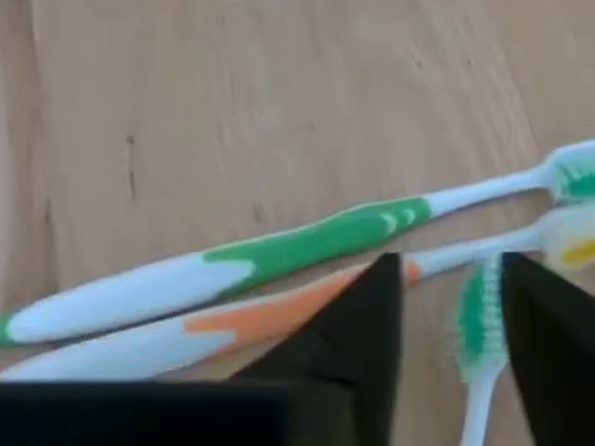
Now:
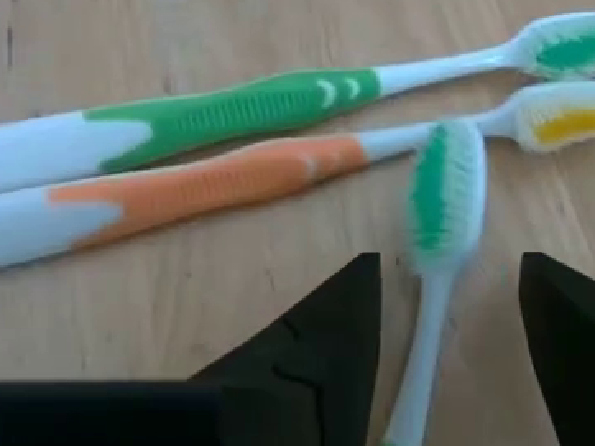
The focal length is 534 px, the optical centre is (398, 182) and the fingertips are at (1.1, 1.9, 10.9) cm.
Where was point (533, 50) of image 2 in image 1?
[559, 181]
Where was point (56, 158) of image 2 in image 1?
[185, 294]
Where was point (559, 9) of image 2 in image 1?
[582, 126]
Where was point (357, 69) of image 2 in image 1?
[411, 198]
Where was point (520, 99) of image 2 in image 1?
[548, 222]
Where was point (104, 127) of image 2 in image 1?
[218, 266]
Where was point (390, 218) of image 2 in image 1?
[442, 321]
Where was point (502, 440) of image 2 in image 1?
out of view
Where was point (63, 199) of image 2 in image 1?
[194, 328]
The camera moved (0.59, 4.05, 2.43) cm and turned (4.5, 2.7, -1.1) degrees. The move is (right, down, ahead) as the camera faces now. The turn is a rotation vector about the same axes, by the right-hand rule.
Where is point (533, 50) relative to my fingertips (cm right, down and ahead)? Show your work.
Match in image 1: (559, 181)
Lens distortion: small
With the camera's turn undone = (559, 181) rotated by (-4.5, -2.7, 1.1) degrees = (532, 226)
Shift in y = 226 - 50 = 176 px
Pixels from centre = 226 - 182 = 44 px
Depth = (focal length × move down - pixels from centre × move ahead) / shift = (534 × 4.05 - 44 × 2.43) / 176 = (2162.7 - 106.92) / 176 = 2055.78 / 176 = 11.7 cm
Right of the camera = (x - centre x) × depth / focal length = (533 - 398) × 11.7 / 534 = 3.0 cm
Down from the camera = (y - centre y) × depth / focal length = (50 - 182) × 11.7 / 534 = -2.9 cm
Offset = (right, down, depth) - fingertips = (3.0, -2.9, 11.7) - (1.1, 1.9, 10.9) = (1.9, -4.8, 0.8) cm
Between the fingers? no
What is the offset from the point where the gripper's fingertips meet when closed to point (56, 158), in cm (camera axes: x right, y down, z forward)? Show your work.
Match in image 1: (185, 294)
Lens distortion: small
With the camera's turn undone = (185, 294) rotated by (-4.5, -2.7, 1.1) degrees = (148, 337)
Shift in y = 337 - 158 = 179 px
Pixels from centre = 337 - 182 = 155 px
Depth = (focal length × move down - pixels from centre × move ahead) / shift = (534 × 4.05 - 155 × 2.43) / 179 = (2162.7 - 376.65) / 179 = 1786.05 / 179 = 10.0 cm
Right of the camera = (x - centre x) × depth / focal length = (56 - 398) × 10.0 / 534 = -6.4 cm
Down from the camera = (y - centre y) × depth / focal length = (158 - 182) × 10.0 / 534 = -0.4 cm
Offset = (right, down, depth) - fingertips = (-6.4, -0.4, 10.0) - (1.1, 1.9, 10.9) = (-7.5, -2.3, -0.9) cm
Between the fingers? no
